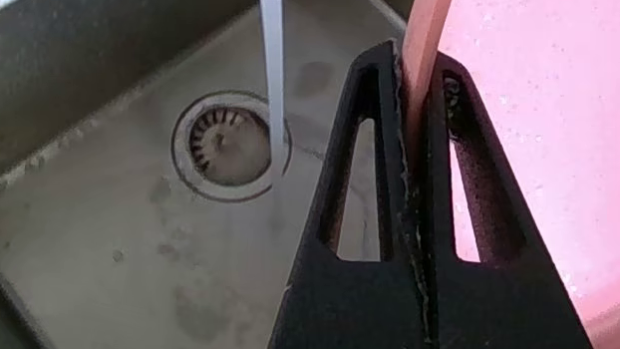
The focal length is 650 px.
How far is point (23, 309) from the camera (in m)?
0.564
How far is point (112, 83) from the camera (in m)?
0.625
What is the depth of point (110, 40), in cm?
57.3
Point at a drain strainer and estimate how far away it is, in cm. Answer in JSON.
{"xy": [222, 125], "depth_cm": 66.0}
